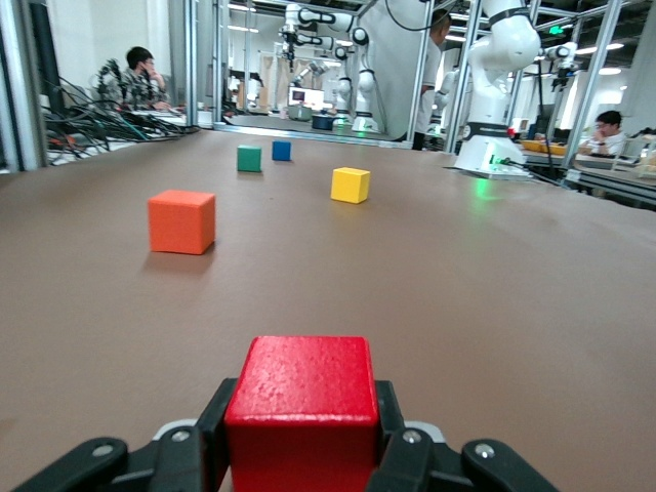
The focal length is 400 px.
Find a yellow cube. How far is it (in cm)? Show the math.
Pixel: (350, 181)
Endpoints: (333, 183), (368, 187)
Apparent size = sqrt((368 - 333)**2 + (187 - 183)**2) = 35 px
Actual size ~ 5.9 cm
Depth = focal length * actual size / apparent size = 400 * 5.9 / 35 = 67.4 cm
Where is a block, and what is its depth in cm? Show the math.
Pixel: (301, 414)
Endpoints: (226, 414), (377, 414)
Apparent size = 377 - 226 = 151 px
Actual size ~ 4.7 cm
Depth = focal length * actual size / apparent size = 400 * 4.7 / 151 = 12.5 cm
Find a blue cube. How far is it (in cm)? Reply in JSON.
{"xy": [281, 148], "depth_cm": 106.1}
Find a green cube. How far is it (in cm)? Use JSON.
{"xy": [249, 154], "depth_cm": 84.4}
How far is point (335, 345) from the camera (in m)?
0.15
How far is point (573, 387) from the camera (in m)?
0.24
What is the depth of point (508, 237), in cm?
55.7
